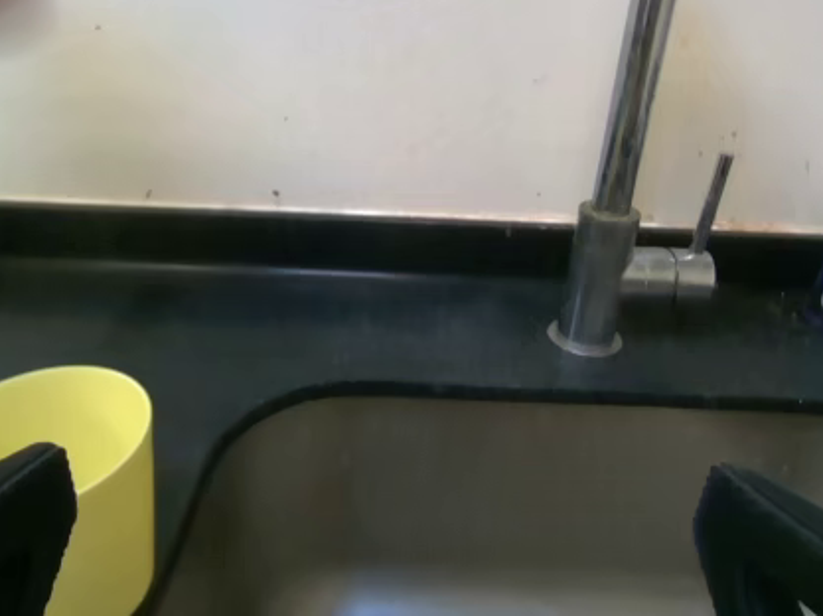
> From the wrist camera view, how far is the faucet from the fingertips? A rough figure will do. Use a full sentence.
From the end effector fingertips to the faucet it is 33 cm.
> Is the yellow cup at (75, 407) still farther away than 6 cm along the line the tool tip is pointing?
Yep.
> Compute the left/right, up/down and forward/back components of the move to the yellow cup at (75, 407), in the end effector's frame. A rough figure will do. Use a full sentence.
Measured from the fingertips in the gripper frame, the yellow cup at (75, 407) lies 13 cm to the left, 10 cm down and 12 cm forward.
